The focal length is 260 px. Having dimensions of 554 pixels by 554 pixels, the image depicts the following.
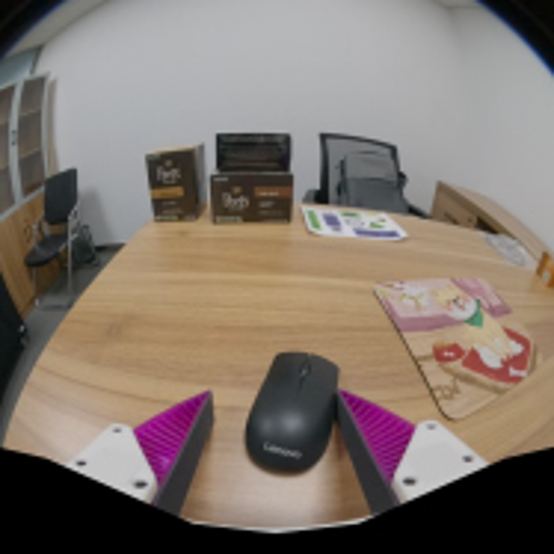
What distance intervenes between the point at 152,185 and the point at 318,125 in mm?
1298

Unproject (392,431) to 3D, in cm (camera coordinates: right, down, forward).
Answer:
(5.5, 7.2, 9.8)

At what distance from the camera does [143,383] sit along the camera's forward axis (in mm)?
196

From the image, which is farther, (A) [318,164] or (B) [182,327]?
(A) [318,164]

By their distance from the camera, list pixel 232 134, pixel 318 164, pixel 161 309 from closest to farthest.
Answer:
pixel 161 309 → pixel 232 134 → pixel 318 164

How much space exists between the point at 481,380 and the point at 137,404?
13.48 inches

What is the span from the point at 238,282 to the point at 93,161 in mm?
1967

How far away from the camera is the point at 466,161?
1351mm

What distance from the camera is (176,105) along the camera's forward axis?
1282mm

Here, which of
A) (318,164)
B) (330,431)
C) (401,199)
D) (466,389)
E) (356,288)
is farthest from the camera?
(318,164)

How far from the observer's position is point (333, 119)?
1.35 meters

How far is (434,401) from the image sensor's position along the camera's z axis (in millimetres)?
186

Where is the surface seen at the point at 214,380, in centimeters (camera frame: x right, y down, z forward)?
(-5.4, 8.9, 20.8)

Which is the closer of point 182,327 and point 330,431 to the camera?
point 330,431

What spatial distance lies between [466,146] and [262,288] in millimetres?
1966

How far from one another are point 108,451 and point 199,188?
493mm

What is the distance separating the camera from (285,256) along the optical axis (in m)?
0.38

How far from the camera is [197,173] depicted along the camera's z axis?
0.45 meters

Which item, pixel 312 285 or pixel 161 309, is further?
pixel 312 285

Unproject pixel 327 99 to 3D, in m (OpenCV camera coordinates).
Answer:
(0.302, -1.086, 1.270)

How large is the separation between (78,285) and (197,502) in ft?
6.34

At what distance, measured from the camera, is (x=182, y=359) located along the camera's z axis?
22.3 centimetres

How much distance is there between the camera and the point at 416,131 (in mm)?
1317
